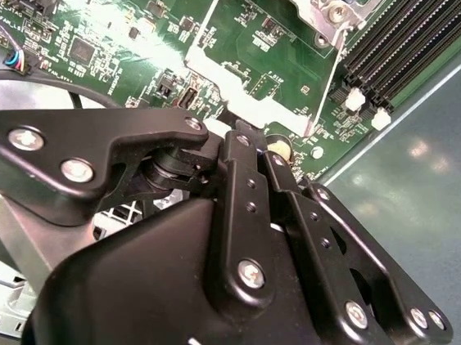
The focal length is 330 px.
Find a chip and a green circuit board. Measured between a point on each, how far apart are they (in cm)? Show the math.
Chip: at (81, 51), depth ≈ 16.8 cm
Green circuit board: at (119, 44), depth ≈ 16.6 cm
Offset in the image plane ≈ 2.1 cm
Depth offset = 16.8 − 16.6 = 0.2 cm
Straight-line distance = √(offset in the image plane² + depth offset²) = √(2.1² + 0.2²) = 2.1 cm
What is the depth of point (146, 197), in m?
0.12
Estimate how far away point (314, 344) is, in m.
0.07
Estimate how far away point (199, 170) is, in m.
0.12
